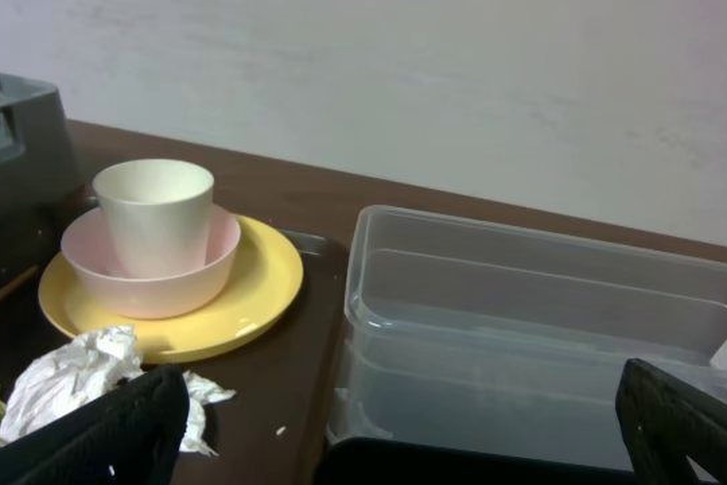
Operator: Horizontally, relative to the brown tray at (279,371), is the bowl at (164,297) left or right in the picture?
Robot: Left
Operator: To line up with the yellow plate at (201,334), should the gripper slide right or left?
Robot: Left
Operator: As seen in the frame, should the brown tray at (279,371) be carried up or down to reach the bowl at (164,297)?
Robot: Up
